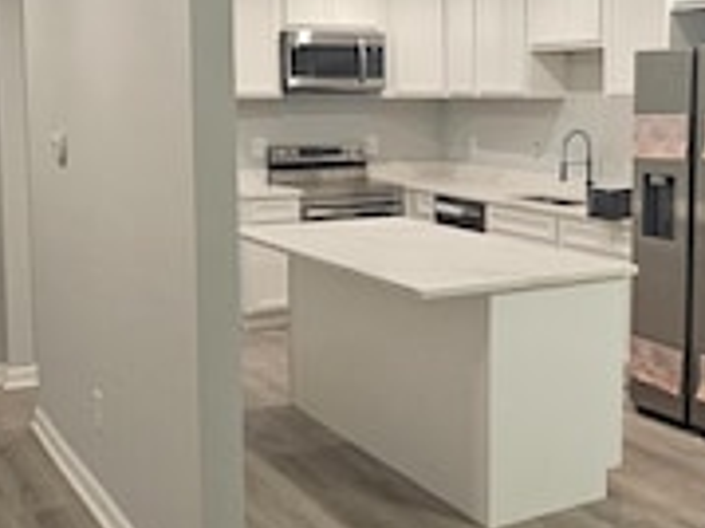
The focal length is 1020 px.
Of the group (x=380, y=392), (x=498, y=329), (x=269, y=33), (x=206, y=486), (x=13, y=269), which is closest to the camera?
(x=206, y=486)

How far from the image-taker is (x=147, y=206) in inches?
118

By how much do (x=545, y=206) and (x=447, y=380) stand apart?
205 cm

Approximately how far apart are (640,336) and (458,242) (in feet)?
3.76

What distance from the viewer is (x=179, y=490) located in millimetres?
2996

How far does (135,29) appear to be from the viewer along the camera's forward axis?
117 inches

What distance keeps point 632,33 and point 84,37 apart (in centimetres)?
283

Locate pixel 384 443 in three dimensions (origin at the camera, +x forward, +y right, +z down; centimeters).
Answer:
(417, 15, 71)

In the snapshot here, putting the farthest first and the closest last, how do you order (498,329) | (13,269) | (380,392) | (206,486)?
(13,269), (380,392), (498,329), (206,486)

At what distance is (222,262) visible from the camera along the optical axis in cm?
271

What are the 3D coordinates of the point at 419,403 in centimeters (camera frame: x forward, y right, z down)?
(390, 28, 52)

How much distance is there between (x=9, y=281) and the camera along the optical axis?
5.36 m

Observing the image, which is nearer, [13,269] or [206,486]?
[206,486]

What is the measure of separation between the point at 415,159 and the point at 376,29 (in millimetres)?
1118

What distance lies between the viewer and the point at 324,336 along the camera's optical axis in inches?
181

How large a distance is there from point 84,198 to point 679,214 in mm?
2452

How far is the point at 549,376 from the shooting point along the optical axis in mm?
3567

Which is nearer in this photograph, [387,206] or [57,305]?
[57,305]

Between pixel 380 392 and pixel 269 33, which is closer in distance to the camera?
pixel 380 392

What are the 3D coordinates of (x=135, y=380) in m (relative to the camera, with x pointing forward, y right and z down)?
(3.30, -0.63, 0.34)

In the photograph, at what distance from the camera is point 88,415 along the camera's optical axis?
3.90m

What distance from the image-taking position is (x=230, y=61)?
8.61 ft

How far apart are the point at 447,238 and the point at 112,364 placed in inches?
57.0
